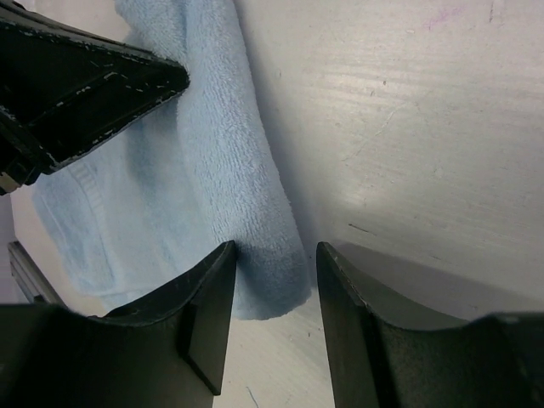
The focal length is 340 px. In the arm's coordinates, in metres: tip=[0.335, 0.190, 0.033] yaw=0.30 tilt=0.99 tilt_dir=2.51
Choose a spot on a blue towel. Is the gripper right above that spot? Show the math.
Blue towel: at (100, 200)
Going straight down, the gripper lands at: (275, 249)
Error right in the picture: about -0.219 m
Error up in the picture: about 0.005 m
Picture right, in the arm's axes = (cos(yaw), sin(yaw)) = (cos(0.30), sin(0.30)) = (0.955, 0.296)
Picture up, in the arm's axes = (-sin(yaw), cos(yaw)) = (-0.296, 0.955)
Move = error right * picture right + error up * picture up = -0.219 * (0.955, 0.296) + 0.005 * (-0.296, 0.955) = (-0.211, -0.060) m
Goal = tip + move = (0.335, 0.190) + (-0.211, -0.060) = (0.124, 0.130) m
Distance to move = sqrt((-0.211)^2 + (-0.060)^2) = 0.219 m
Lined up (within 0.02 m)? 0.219 >= 0.02, so no
